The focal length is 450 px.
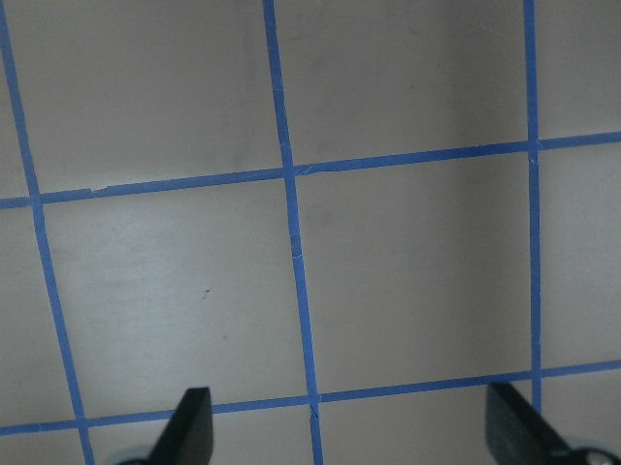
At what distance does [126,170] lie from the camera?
433 millimetres

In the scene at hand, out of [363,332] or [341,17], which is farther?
[363,332]

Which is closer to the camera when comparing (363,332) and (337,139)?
(337,139)

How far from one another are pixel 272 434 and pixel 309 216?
24.2 centimetres

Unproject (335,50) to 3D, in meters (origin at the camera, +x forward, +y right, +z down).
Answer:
(0.420, 0.018, -0.168)

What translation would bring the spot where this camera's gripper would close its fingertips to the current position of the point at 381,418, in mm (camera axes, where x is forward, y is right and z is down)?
(325, 60, 145)

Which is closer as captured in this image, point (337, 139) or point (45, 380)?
point (337, 139)

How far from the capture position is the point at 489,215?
450mm

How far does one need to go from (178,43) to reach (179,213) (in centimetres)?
16.0

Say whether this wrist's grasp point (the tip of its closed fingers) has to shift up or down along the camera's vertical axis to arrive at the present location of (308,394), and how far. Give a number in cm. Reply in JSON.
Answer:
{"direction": "down", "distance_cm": 11.6}

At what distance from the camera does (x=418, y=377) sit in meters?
0.477

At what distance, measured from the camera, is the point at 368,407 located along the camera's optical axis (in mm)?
482

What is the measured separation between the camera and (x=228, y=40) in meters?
0.415

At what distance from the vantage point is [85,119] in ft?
1.389

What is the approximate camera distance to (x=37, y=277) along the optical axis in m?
0.447

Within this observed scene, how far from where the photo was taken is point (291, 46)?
1.370 feet

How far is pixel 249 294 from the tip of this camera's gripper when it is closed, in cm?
30.8

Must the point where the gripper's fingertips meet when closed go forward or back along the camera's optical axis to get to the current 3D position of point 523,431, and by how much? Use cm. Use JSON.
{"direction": "back", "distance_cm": 4.1}

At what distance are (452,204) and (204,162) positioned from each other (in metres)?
0.248

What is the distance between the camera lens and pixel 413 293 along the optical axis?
0.462m

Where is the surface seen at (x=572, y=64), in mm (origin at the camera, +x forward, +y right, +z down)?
(428, 246, -159)

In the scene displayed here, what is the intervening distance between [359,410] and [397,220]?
0.210 metres

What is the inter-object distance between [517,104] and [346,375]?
32.3 centimetres

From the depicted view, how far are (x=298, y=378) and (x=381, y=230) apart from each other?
0.180 m

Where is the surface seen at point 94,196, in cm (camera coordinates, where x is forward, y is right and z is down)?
(43.6, -21.6, -3.2)
